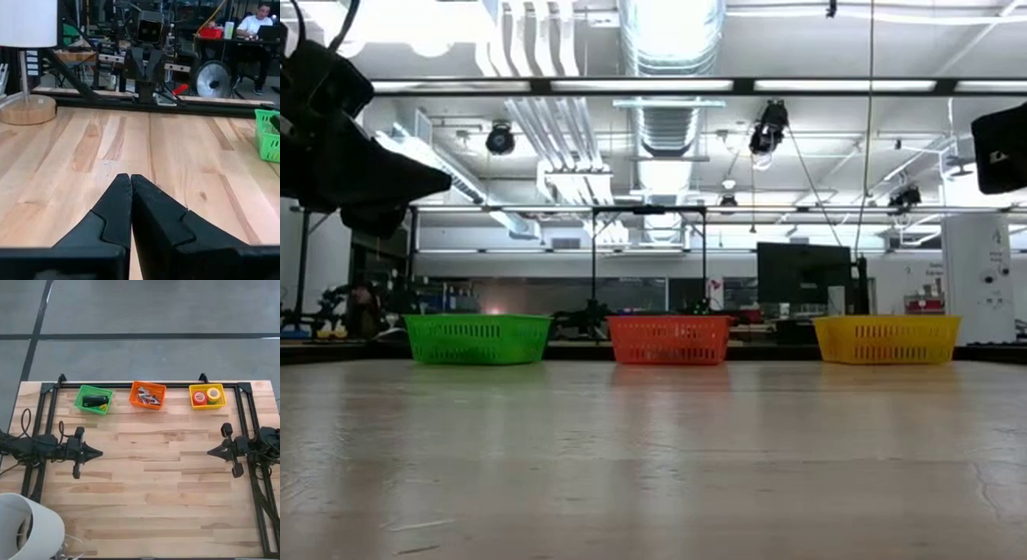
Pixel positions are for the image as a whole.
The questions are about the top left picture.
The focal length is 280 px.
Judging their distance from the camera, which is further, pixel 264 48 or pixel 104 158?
pixel 264 48

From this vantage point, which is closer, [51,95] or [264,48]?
[51,95]

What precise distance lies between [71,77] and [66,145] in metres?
0.281

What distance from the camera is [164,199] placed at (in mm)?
84

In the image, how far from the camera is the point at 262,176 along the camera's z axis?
1.632 ft

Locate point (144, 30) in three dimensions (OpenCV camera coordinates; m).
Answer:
(0.008, -0.207, 0.542)

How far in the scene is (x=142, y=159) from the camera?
1.698ft

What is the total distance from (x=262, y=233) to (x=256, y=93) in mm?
3843

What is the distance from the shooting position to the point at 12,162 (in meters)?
0.467

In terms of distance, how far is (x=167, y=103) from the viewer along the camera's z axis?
0.794m

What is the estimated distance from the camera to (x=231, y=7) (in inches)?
153.53

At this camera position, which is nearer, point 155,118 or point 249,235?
point 249,235

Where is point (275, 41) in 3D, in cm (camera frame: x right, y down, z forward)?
(166.5, -122.5, 373.7)

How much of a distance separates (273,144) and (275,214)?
17.4 cm

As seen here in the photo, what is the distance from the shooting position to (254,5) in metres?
3.943

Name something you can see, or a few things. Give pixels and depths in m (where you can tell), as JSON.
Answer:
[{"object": "person", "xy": [260, 22], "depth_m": 3.772}, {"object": "green basket", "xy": [271, 135]}]

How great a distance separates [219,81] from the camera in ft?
10.710

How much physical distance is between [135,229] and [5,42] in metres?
0.586
